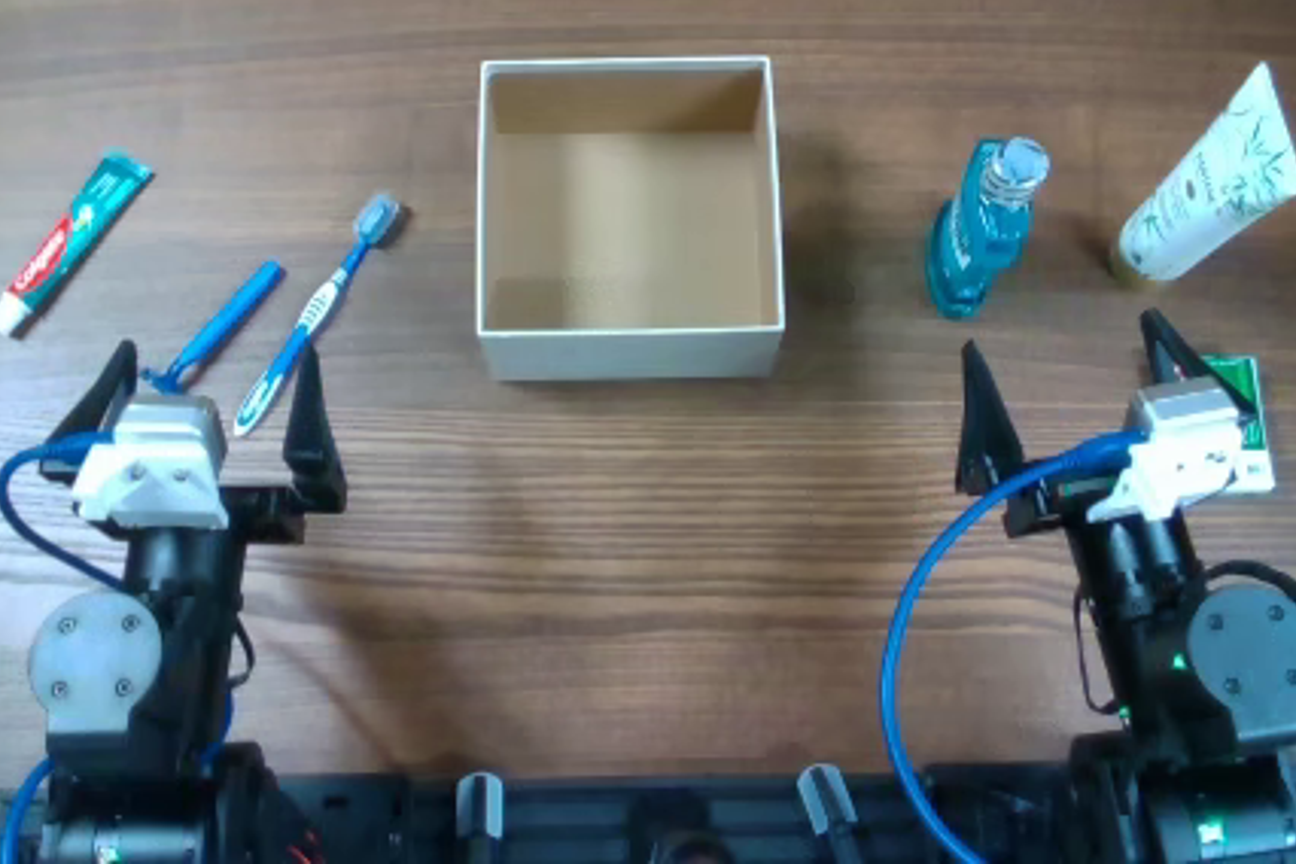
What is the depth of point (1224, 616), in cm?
59.3
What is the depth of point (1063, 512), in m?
0.683
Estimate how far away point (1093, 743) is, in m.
0.709
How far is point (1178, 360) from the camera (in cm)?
71.8
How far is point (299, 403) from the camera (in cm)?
71.6
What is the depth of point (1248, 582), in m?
0.598
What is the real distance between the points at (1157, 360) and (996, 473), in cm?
13.1
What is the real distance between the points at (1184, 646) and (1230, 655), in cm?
1.8
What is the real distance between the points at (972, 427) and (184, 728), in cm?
42.1
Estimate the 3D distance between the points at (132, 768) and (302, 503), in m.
0.166
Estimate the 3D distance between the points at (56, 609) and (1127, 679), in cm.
49.3
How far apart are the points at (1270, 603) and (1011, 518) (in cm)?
14.7
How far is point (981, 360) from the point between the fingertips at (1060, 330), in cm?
5.3
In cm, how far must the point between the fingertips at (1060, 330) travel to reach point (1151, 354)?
5.3
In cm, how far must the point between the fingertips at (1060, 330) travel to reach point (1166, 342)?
5.4
